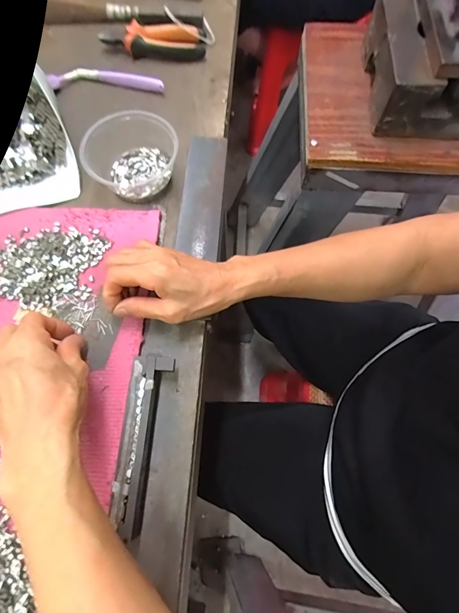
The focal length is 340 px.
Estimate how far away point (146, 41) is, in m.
0.481
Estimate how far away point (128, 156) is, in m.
0.363
